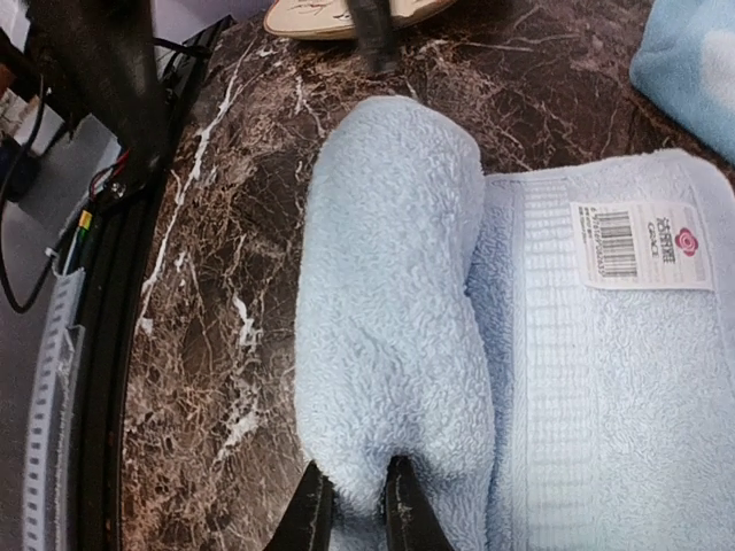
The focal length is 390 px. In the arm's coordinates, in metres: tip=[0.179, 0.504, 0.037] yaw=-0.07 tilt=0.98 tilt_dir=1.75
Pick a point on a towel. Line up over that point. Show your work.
Towel: pixel (394, 378)
Where the gripper would land: (357, 476)
Offset right in the image ≈ 0.014 m
Offset up in the image ≈ 0.022 m
Image right, in the arm's axes = (cos(yaw), sin(yaw)) = (cos(-0.07), sin(-0.07)) = (0.998, -0.070)
Image up, in the arm's axes = (-sin(yaw), cos(yaw)) = (0.070, 0.998)
Move = offset right × image right + offset up × image up = 0.014 × (0.998, -0.070) + 0.022 × (0.070, 0.998) = (0.016, 0.021) m
New position = tip + move = (0.179, 0.504) + (0.016, 0.021) = (0.195, 0.525) m
Length of the move = √(0.016² + 0.021²) = 0.026 m
Lined up to begin with (within 0.02 m)? 0.026 ≥ 0.02, so no
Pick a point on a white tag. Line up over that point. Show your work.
White tag: pixel (634, 246)
Where the gripper would land: (357, 476)
Offset right in the image ≈ 0.092 m
Offset up in the image ≈ 0.062 m
Image right, in the arm's axes = (cos(yaw), sin(yaw)) = (cos(-0.07), sin(-0.07)) = (0.998, -0.070)
Image up, in the arm's axes = (-sin(yaw), cos(yaw)) = (0.070, 0.998)
Move = offset right × image right + offset up × image up = 0.092 × (0.998, -0.070) + 0.062 × (0.070, 0.998) = (0.096, 0.055) m
New position = tip + move = (0.179, 0.504) + (0.096, 0.055) = (0.275, 0.559) m
Length of the move = √(0.096² + 0.055²) = 0.111 m
Lined up to begin with (within 0.02 m)? 0.111 ≥ 0.02, so no
